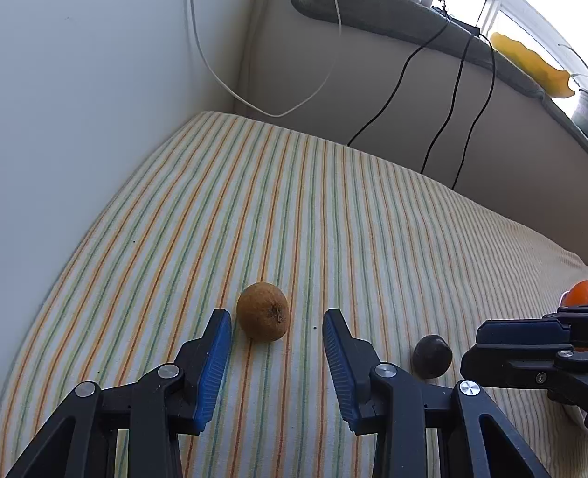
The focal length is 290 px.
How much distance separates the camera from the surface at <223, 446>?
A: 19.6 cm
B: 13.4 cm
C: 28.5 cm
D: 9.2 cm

D

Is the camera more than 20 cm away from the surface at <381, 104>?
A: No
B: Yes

B

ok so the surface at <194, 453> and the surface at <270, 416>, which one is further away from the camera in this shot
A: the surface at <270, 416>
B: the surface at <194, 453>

A

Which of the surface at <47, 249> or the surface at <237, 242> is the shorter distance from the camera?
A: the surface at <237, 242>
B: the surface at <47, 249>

B

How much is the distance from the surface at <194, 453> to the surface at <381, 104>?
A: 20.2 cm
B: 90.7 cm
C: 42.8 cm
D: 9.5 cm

C

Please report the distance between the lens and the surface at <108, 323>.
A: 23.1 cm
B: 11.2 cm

B

